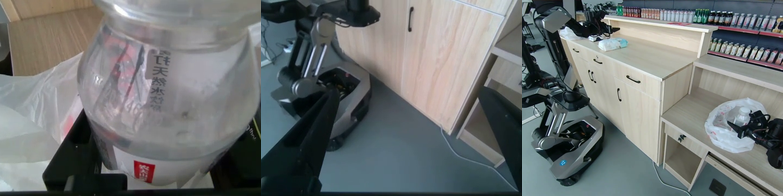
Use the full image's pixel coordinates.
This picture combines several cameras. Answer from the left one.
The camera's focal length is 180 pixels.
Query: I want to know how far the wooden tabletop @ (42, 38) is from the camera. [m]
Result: 0.292
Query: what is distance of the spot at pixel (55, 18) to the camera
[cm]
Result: 32.7
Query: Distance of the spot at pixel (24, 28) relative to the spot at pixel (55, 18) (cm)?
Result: 5.5
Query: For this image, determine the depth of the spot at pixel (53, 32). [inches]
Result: 11.9
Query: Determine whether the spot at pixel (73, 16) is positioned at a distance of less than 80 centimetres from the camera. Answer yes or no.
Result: yes
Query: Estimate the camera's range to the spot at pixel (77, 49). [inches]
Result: 11.0
